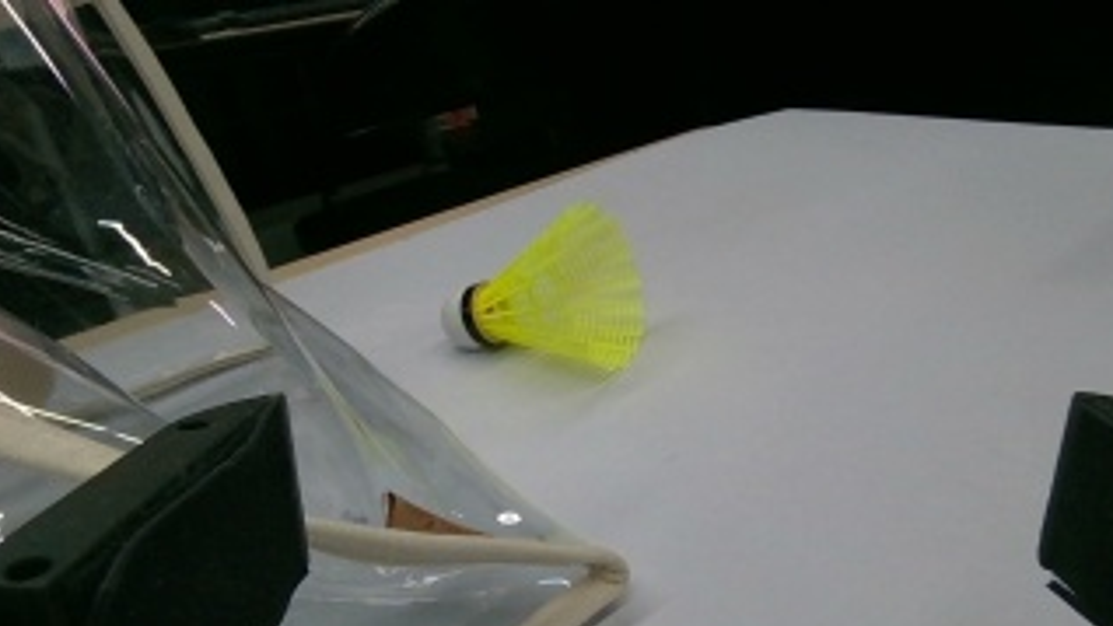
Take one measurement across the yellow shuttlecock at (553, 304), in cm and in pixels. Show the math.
Physical span ≈ 5.9 cm
Opposite edges: (516, 257), (608, 371)
Span in pixels = √((608 − 516)² + (371 − 257)²) = 146 px
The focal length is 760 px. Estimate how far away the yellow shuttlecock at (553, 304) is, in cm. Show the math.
Distance = focal length × physical span ÷ span in pixels = 760 × 5.9 ÷ 146 = 30.7 cm
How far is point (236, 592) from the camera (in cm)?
7.9
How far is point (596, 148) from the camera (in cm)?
149.4
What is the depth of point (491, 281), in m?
0.315
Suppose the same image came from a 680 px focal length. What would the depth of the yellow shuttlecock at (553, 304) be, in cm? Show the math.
Distance = focal length × physical span ÷ span in pixels = 680 × 5.9 ÷ 146 = 27.5 cm
